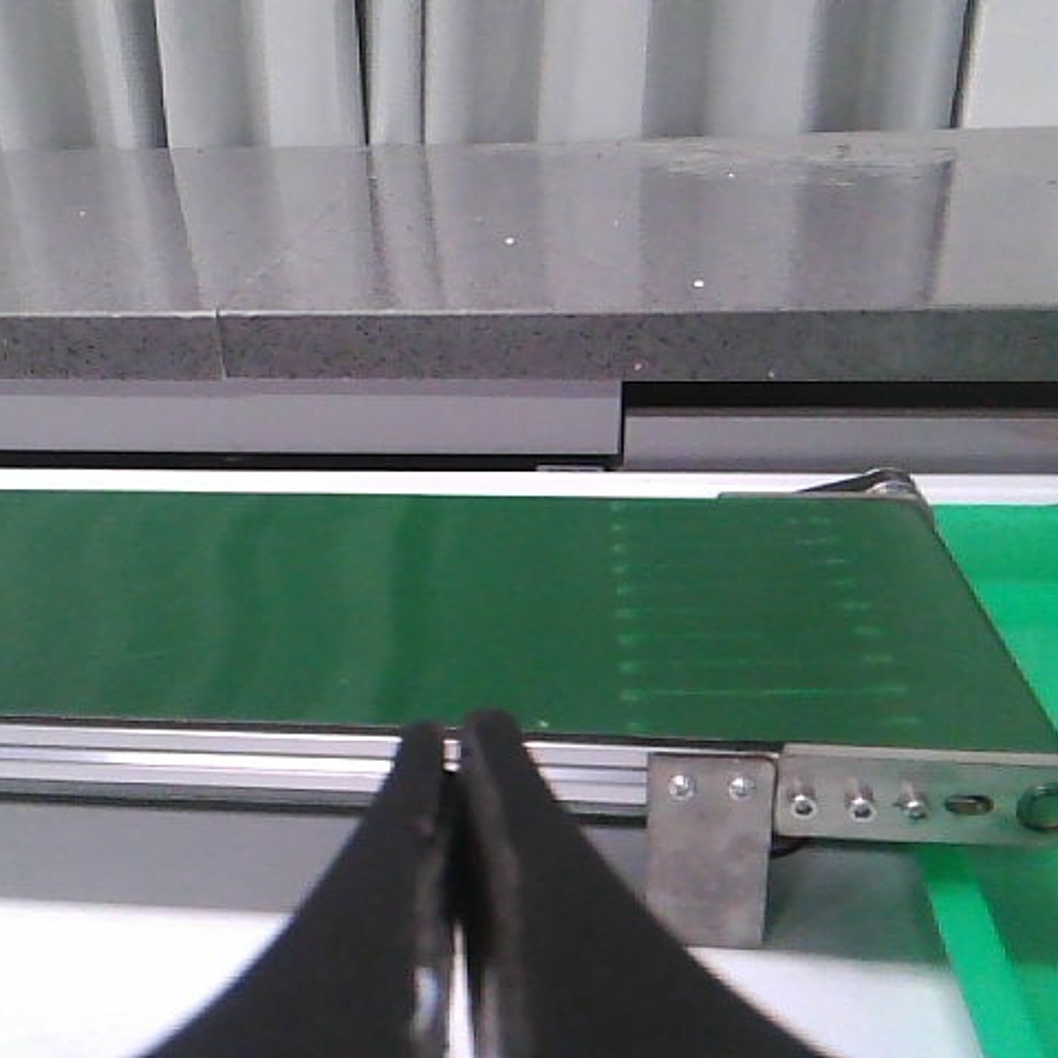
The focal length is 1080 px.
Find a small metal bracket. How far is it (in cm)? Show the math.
Location: (708, 799)
Endpoints: (649, 849), (768, 851)
Size in pixels = sqrt((768 - 649)^2 + (851 - 849)^2) = 119 px
Physical size ≈ 3.2 cm
Distance = focal length * physical size / size in pixels = 1080 * 3.2 / 119 = 29.0 cm
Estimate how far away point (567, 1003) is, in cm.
6.6
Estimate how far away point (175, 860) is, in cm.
36.1
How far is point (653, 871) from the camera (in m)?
0.31
